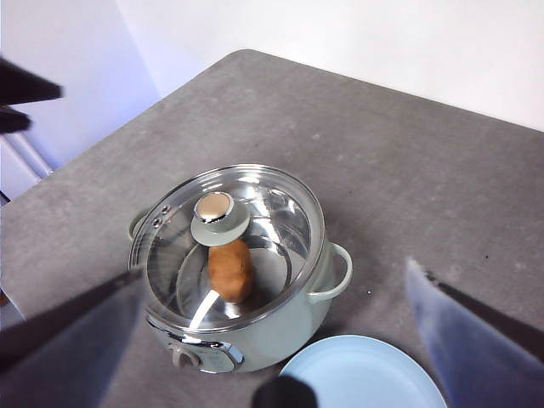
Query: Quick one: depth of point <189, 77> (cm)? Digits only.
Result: 136.8
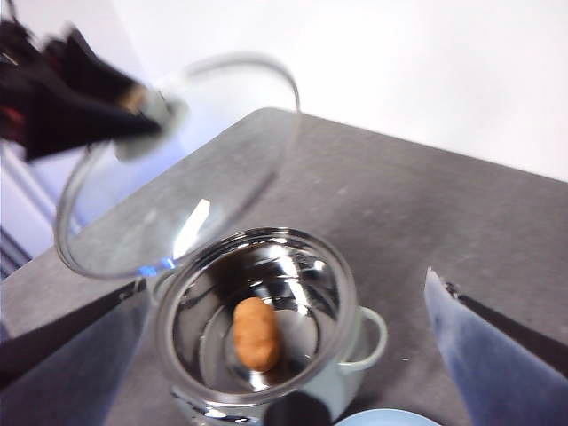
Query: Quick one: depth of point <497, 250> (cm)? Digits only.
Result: 60.1
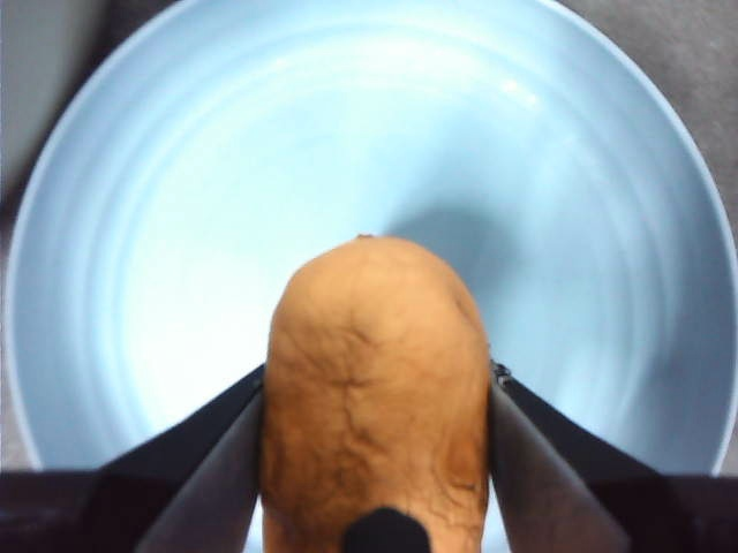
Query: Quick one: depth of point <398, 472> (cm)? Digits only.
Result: 9.0
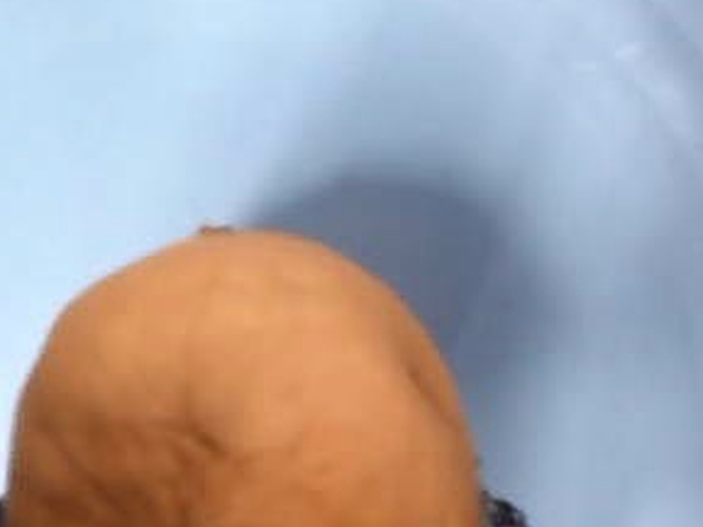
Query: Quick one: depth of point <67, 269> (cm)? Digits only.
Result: 15.5
